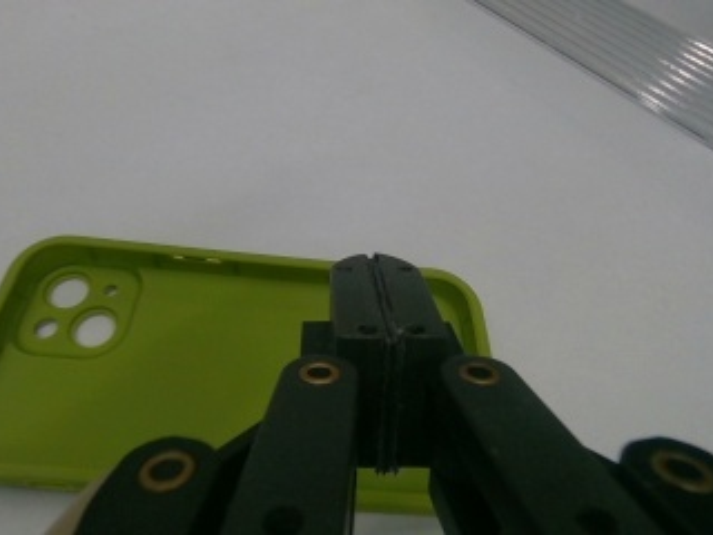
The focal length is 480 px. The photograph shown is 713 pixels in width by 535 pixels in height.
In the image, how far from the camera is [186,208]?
0.18 meters

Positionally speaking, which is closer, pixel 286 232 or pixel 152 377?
pixel 152 377

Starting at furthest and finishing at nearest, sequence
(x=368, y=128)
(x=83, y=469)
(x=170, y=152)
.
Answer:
(x=368, y=128) → (x=170, y=152) → (x=83, y=469)

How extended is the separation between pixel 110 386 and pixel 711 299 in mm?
218

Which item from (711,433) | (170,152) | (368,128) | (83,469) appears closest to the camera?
(83,469)

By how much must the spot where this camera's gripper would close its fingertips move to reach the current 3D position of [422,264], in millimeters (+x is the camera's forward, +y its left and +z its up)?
(71, -22, 8)

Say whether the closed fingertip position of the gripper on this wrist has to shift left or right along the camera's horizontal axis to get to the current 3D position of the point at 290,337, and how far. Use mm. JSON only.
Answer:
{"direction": "left", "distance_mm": 24}

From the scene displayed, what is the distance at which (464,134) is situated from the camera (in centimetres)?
23.4

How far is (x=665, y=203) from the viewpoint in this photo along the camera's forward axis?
0.735 ft

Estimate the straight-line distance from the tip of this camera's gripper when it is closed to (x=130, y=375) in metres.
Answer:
0.08

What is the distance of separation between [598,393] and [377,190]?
0.11m

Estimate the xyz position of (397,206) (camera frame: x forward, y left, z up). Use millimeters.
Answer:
(200, -16, 25)

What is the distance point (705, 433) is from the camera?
0.526 feet

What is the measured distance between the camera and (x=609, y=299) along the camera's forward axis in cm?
18.7

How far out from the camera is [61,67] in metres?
0.22

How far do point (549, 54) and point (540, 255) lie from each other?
0.515 feet

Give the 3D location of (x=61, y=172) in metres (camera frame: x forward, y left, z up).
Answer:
(0.186, 0.120, 0.038)

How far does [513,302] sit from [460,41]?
0.18m

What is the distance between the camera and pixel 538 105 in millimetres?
256

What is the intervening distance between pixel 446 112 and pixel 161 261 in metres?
0.16

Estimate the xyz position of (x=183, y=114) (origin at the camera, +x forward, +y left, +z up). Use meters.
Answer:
(0.216, 0.080, 0.070)

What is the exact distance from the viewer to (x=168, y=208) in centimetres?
18.3

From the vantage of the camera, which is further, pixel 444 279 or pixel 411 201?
pixel 411 201

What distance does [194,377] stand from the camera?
0.472 feet

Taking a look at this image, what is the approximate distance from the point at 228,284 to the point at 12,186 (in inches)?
3.90

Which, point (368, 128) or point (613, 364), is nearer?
point (613, 364)

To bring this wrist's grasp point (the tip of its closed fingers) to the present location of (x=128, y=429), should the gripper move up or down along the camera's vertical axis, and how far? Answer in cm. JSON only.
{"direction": "down", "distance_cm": 4.0}
